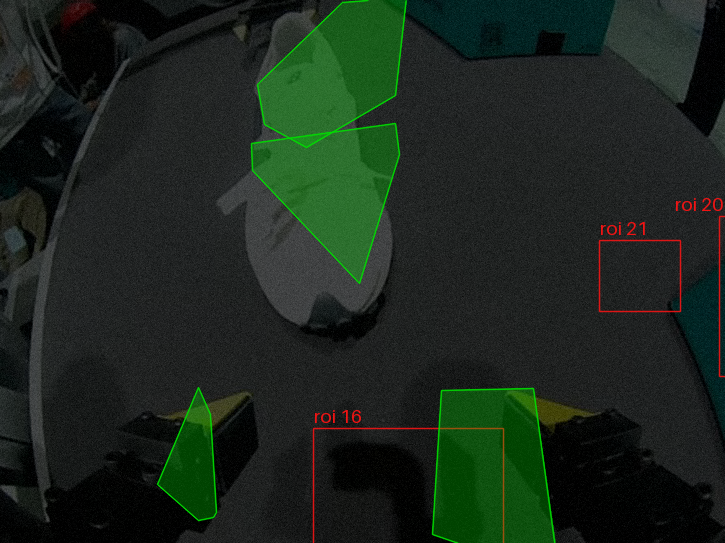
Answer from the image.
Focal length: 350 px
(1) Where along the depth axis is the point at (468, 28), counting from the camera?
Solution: about 37.1 cm
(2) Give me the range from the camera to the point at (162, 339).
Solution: about 25.2 cm
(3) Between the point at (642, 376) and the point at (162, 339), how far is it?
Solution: about 38.7 cm
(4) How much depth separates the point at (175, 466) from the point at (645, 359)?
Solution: about 13.6 cm
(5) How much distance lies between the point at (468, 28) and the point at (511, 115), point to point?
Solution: about 15.8 cm
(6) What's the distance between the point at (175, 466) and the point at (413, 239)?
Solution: about 23.6 cm
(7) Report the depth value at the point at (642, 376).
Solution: about 19.4 cm
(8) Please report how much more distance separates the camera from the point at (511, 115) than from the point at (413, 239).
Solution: about 6.8 cm
